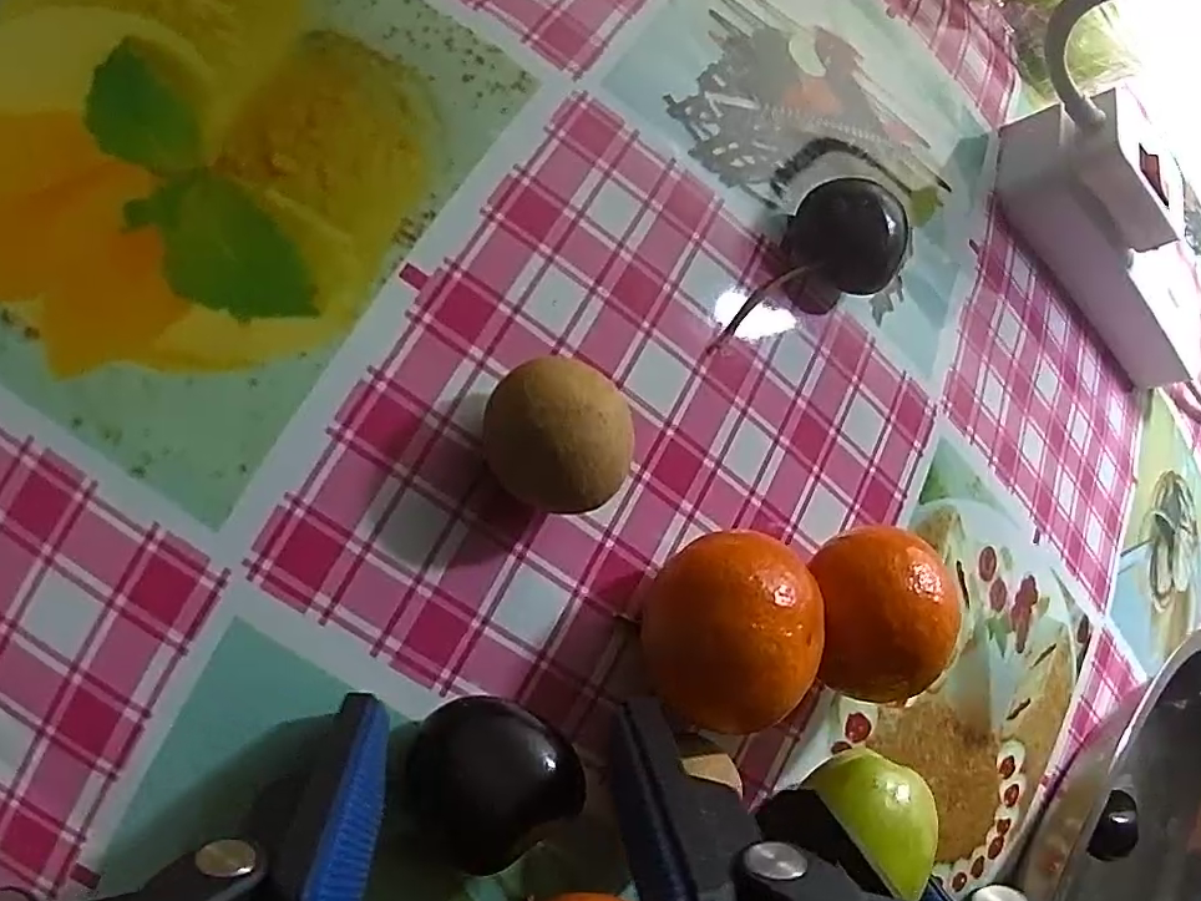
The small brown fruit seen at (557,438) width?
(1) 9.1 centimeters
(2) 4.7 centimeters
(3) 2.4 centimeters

(3)

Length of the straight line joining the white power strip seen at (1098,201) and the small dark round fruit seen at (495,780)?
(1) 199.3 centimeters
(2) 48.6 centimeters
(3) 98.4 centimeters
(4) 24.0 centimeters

(4)

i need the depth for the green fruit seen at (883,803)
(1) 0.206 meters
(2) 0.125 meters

(2)

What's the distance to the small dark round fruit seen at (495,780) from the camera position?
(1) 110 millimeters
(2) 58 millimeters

(1)

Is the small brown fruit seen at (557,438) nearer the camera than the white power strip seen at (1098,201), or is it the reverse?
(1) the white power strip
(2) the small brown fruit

(2)

